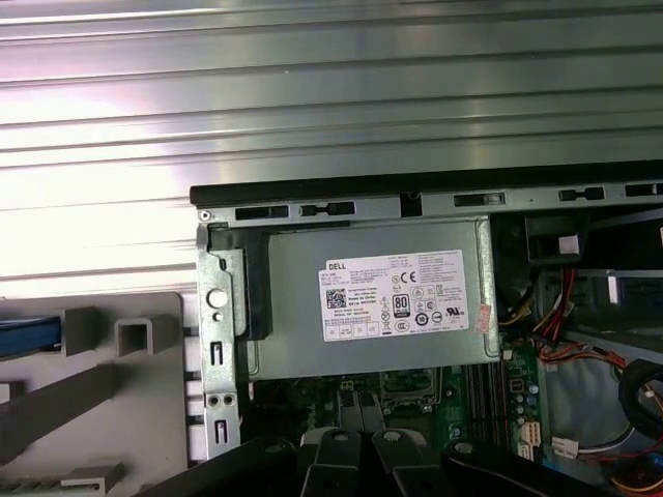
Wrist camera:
what is the distance from camera to the grey fixture at (113,383) minus the distance to the labelled power supply at (377,299)
5.7 inches
what is the distance from camera to pixel (101,30) minus the distance to pixel (621,199)
6.7 inches
how far between pixel (4,241) and the labelled power supply at (377,299)
14.3 inches
If I drew a straight line from the grey fixture at (113,383) to pixel (621,199), how long would it be?
16.0 inches
Need depth of pixel (108,143) from the camera.
14.9 inches
